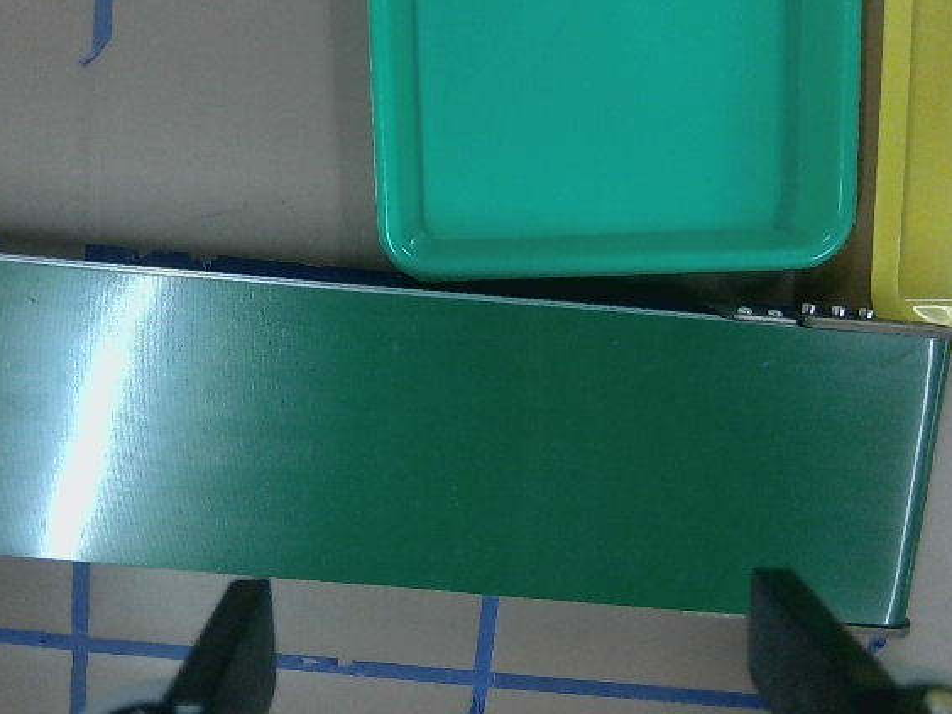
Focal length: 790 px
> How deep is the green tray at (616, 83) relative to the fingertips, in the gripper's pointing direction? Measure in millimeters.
Close to 285 millimeters.
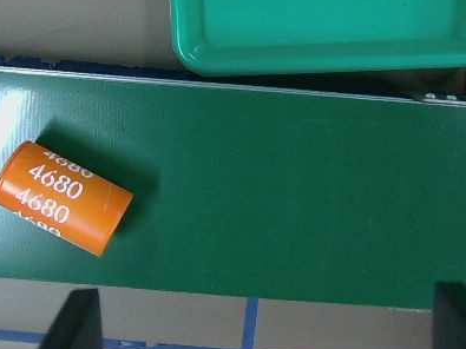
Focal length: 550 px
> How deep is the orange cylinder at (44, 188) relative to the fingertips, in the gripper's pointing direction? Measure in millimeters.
Close to 202 millimeters.
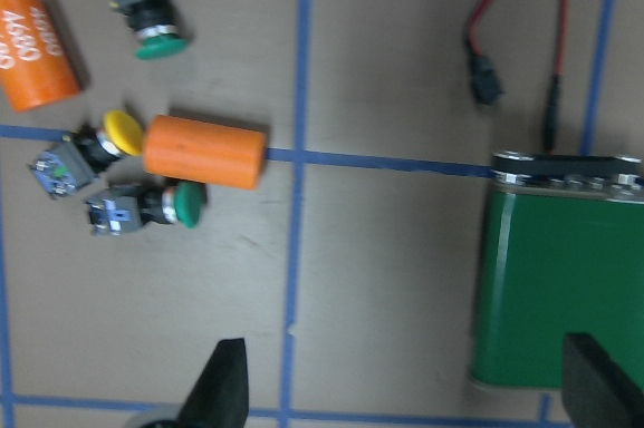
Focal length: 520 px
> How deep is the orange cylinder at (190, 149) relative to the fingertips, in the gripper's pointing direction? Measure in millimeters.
Close to 222 millimeters.
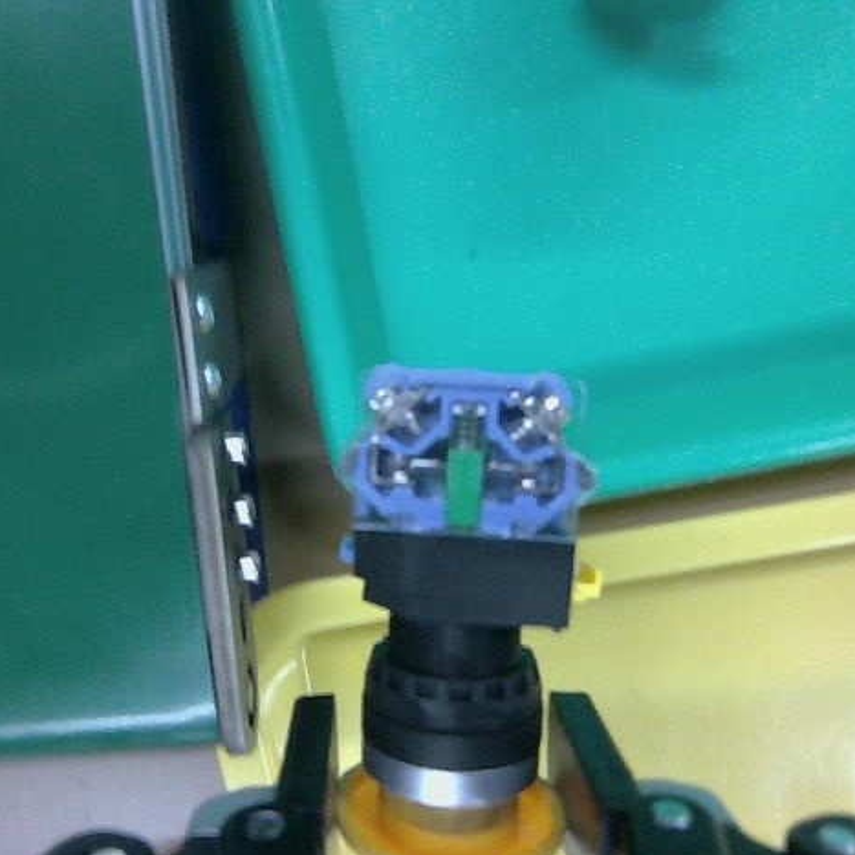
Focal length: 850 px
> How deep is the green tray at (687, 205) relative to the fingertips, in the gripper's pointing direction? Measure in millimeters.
Close to 86 millimeters.
